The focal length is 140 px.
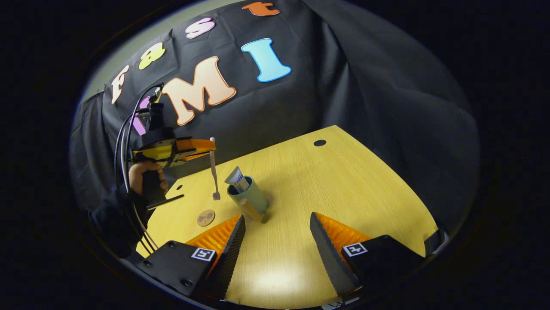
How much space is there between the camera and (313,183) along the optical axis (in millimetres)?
374

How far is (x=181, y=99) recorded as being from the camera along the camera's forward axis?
0.54 metres

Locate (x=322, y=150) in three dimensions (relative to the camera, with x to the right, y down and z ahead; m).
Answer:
(0.175, -0.032, 0.493)

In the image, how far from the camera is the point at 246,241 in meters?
0.27

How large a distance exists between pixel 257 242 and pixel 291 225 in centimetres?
9.4

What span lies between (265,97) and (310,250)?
2.190ft

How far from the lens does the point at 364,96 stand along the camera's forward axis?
55.0 centimetres

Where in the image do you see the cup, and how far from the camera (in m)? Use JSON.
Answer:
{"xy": [249, 196], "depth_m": 0.309}

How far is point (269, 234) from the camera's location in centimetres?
27.8

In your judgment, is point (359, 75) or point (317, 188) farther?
point (359, 75)

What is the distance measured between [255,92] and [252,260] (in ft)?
2.33

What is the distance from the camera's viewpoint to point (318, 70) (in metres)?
0.53

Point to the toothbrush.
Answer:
(213,172)

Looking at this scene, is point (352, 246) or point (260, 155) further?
point (260, 155)

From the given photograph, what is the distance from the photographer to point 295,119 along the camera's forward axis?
0.66 meters

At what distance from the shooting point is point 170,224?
1.286 feet

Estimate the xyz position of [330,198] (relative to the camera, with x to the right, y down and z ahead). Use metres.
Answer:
(0.135, 0.110, 0.306)

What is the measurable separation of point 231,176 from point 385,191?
14.61 inches

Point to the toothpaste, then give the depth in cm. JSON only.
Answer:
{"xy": [237, 180], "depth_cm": 31.1}

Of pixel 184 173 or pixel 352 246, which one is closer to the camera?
pixel 352 246

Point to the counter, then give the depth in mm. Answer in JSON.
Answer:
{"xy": [343, 185], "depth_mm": 321}
